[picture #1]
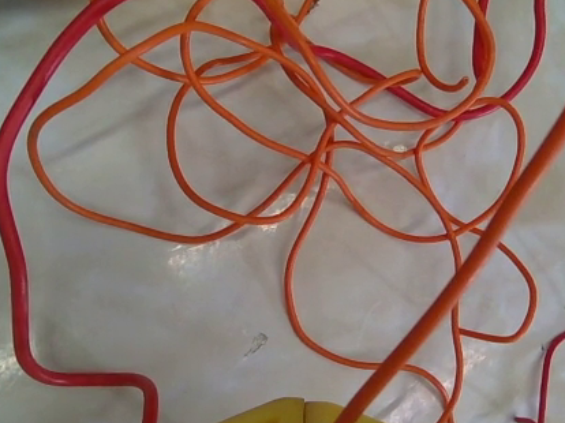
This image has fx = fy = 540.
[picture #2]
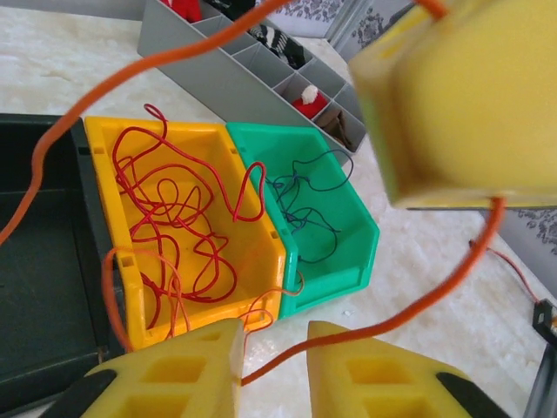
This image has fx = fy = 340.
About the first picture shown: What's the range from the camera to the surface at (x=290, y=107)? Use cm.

The depth is 15.1 centimetres.

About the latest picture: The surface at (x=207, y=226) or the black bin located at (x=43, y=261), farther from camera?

The surface at (x=207, y=226) is deeper.

